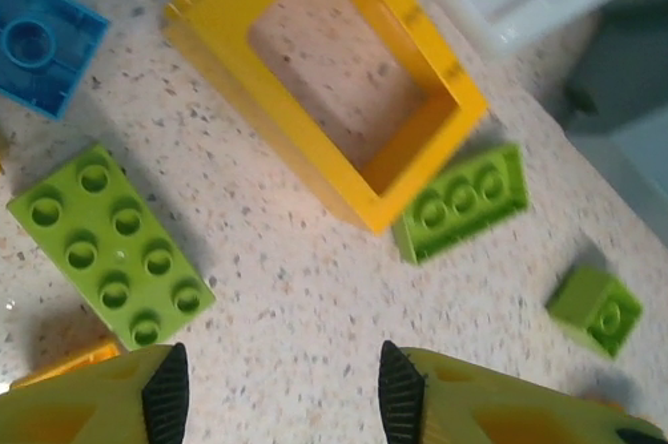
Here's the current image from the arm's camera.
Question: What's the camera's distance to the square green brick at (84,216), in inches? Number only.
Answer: 6.0

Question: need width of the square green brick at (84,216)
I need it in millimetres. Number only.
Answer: 30

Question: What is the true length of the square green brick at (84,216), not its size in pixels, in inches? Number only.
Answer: 2.4

